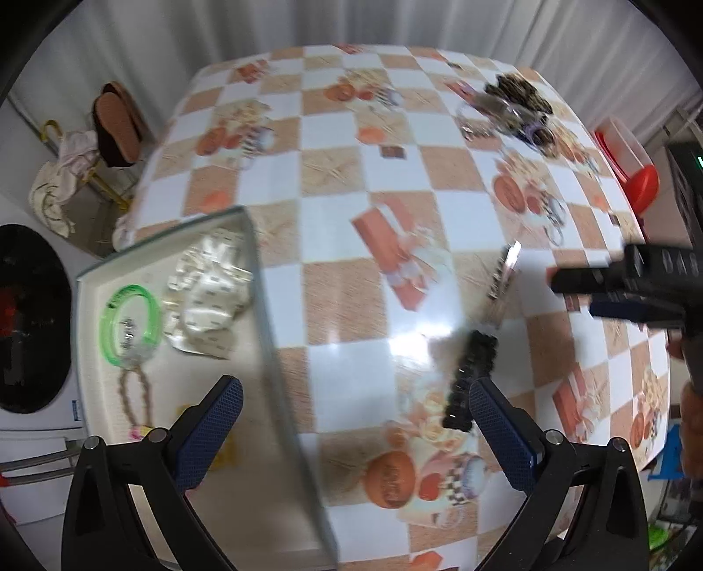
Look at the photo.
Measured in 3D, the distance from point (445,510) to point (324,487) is 106 mm.
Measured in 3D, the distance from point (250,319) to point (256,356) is 29 mm.
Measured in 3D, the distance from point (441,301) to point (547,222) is 176 mm.
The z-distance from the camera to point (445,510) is 169 mm.
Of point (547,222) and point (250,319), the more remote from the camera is point (547,222).
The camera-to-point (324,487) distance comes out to 174 mm.
